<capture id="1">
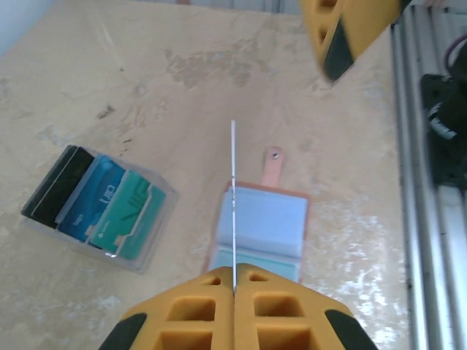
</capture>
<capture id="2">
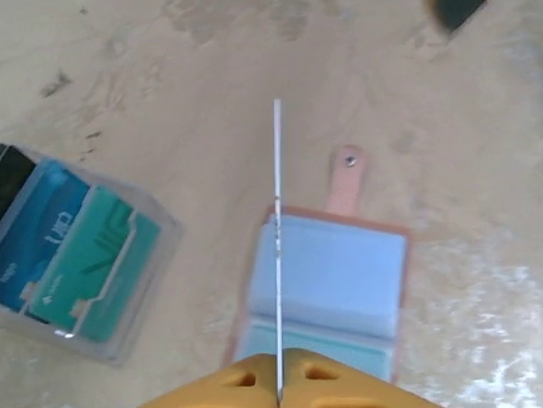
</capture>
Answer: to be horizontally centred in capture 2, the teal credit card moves right.
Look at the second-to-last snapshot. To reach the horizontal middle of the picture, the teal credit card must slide right.
